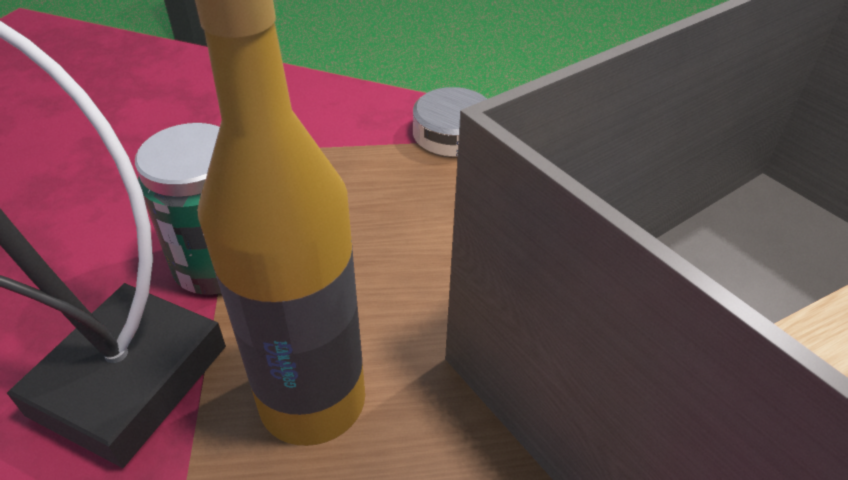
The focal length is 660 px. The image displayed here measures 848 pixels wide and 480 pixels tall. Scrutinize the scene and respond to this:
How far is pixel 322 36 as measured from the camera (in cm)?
247.5

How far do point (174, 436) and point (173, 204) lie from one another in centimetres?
16.0

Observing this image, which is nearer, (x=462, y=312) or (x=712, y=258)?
(x=462, y=312)

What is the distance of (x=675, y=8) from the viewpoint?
8.806 ft

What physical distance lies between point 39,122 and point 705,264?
2.256ft

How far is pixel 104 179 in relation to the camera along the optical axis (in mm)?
640

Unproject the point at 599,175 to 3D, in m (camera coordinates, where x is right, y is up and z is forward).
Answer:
(0.121, 0.045, 0.453)

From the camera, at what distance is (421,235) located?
58.8 cm

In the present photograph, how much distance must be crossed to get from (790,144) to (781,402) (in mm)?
456

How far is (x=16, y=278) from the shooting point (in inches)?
21.52

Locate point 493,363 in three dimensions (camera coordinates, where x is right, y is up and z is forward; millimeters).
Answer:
(45, -81, 428)

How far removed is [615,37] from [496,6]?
502mm

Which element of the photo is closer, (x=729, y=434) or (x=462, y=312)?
(x=729, y=434)

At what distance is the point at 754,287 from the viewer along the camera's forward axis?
0.545m

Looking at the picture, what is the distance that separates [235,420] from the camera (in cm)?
45.4

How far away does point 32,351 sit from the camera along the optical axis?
49.5cm

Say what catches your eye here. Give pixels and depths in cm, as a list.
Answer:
- can [441, 119]: 65.7 cm

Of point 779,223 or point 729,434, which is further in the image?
point 779,223
